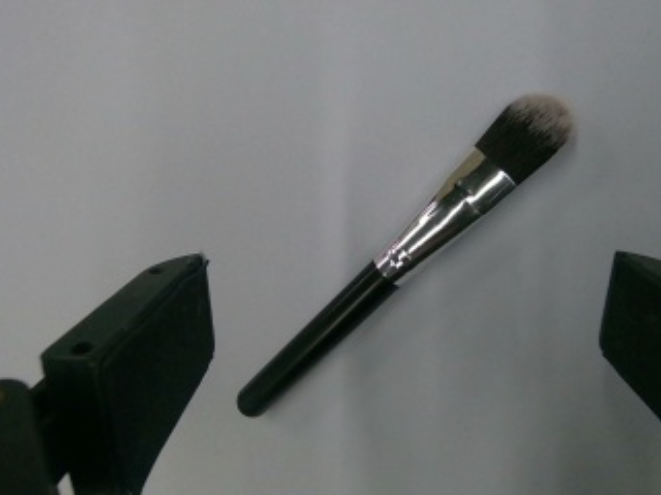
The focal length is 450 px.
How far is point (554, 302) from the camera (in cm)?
13.0
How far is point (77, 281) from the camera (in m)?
0.20
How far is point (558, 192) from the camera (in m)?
0.13
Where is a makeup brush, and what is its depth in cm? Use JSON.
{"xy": [525, 137], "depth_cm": 12.3}
